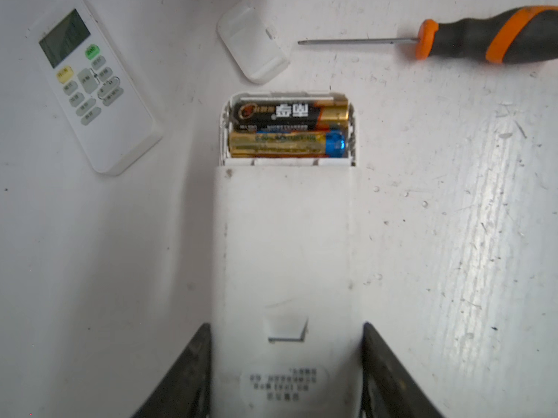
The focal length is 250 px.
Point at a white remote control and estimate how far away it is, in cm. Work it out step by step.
Location: (103, 106)
Edge pixels: (47, 11), (133, 161)
Size in pixels = sqrt((133 - 47)^2 + (161 - 11)^2) = 173 px
True size ≈ 13.1 cm
Distance from the camera = focal length * true size / size in pixels = 250 * 13.1 / 173 = 18.9 cm
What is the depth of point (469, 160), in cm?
14.8
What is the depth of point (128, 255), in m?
0.18
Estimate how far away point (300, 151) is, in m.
0.09
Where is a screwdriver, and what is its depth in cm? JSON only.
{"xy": [528, 34], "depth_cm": 12.7}
